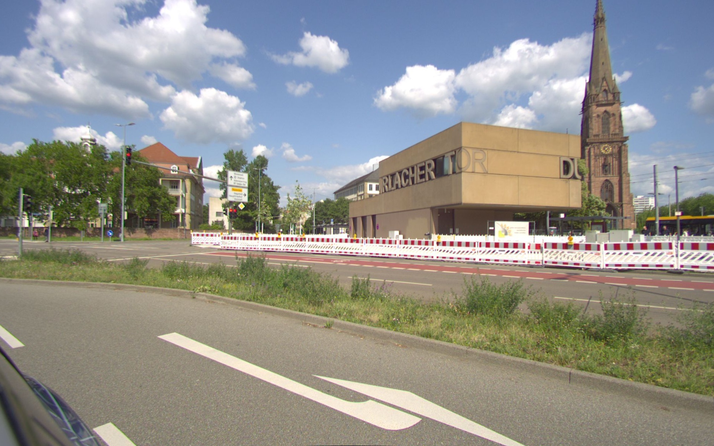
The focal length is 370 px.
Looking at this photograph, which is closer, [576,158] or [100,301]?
[100,301]

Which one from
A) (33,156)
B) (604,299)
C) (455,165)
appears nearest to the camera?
(604,299)

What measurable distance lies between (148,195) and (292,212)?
56.1 meters

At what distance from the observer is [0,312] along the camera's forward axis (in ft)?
21.6

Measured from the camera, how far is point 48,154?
7162cm

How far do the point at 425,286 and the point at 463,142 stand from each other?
539 inches

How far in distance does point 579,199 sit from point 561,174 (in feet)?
7.02

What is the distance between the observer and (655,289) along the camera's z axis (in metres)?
9.32

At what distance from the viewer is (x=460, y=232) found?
25429 mm

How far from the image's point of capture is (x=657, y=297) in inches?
325

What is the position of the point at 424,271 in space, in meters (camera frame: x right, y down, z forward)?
(2.67, 1.78, 13.58)

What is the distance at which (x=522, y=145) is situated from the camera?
898 inches

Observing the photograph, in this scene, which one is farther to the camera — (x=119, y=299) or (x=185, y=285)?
(x=185, y=285)

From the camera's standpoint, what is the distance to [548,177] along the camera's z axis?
23.4 metres

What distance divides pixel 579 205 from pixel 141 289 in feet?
82.7

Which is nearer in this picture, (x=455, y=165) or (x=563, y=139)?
(x=455, y=165)

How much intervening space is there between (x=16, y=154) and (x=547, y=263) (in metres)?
89.5

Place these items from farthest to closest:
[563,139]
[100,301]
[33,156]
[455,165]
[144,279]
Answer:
[33,156], [563,139], [455,165], [144,279], [100,301]

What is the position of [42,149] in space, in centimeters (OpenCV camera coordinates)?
(-6005, -1358, 7203)

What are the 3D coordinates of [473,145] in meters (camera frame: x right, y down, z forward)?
(7.13, -4.35, 21.73)

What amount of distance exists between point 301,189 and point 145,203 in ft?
182

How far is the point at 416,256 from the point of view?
1924 cm

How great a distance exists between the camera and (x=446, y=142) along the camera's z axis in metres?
23.0
